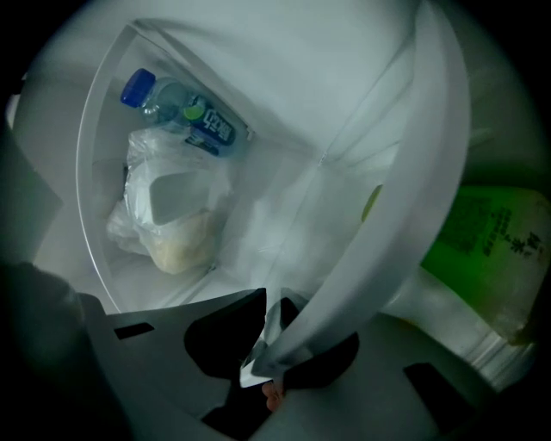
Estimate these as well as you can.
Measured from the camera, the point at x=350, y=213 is 26.2 cm away.
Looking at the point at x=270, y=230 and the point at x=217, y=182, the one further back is the point at x=270, y=230.
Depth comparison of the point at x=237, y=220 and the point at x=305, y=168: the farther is the point at x=237, y=220.
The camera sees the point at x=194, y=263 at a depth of 26.5 cm.
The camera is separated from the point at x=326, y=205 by 27.3 cm.
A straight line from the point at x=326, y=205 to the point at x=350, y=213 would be 5.7 cm long.
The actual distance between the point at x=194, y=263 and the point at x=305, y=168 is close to 32.9 cm.
